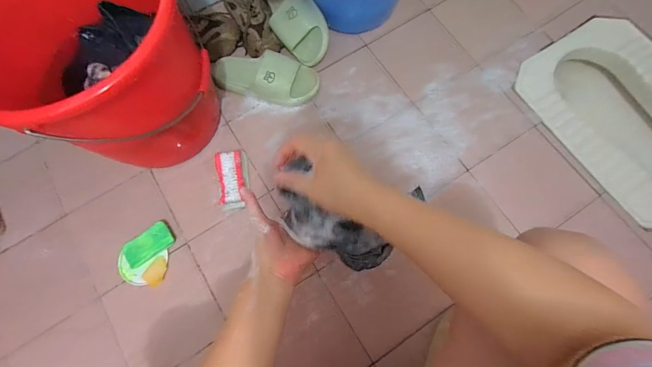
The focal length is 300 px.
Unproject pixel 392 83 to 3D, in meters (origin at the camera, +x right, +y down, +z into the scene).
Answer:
(0.163, -0.244, 0.735)

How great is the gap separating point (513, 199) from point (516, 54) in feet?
1.202

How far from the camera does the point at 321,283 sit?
2.018 ft

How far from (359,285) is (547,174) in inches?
18.74

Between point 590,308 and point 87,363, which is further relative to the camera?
point 87,363

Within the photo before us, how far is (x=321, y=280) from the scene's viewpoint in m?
0.616

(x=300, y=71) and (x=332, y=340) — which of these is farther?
(x=300, y=71)

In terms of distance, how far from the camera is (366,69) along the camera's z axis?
750 millimetres

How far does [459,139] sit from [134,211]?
742 millimetres

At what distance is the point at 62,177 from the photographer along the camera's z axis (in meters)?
0.682

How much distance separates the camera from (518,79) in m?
0.729

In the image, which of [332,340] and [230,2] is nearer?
[332,340]

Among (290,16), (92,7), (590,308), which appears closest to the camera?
(590,308)

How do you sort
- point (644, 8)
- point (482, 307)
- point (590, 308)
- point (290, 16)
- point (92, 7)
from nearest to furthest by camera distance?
point (590, 308) < point (482, 307) < point (92, 7) < point (290, 16) < point (644, 8)

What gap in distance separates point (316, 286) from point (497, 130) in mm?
533

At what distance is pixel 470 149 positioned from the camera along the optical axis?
67.9 cm

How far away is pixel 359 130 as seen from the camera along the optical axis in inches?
27.53

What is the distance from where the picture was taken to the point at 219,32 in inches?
28.36

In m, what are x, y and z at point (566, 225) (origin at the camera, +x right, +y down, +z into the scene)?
(0.506, 0.089, 0.634)

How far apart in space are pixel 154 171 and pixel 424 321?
2.160 feet

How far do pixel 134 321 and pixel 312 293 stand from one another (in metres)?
0.354

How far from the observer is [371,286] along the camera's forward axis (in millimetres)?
617

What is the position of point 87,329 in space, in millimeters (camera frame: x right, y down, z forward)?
(-472, 289, 597)
